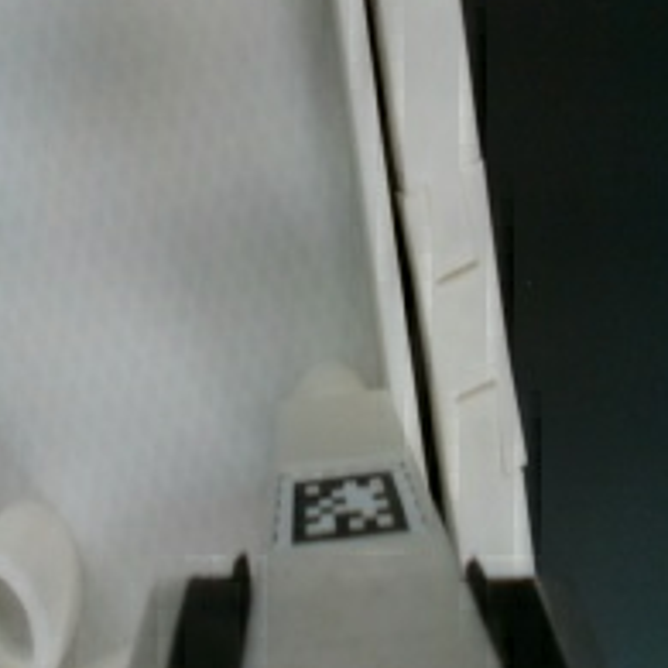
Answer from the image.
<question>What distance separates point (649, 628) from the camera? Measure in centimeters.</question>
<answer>About 18.3 cm.</answer>
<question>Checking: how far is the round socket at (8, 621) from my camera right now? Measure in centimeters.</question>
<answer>About 16.8 cm.</answer>
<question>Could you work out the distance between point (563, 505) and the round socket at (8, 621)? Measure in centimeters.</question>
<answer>About 17.8 cm.</answer>
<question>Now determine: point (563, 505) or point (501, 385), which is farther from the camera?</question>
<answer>Point (563, 505).</answer>
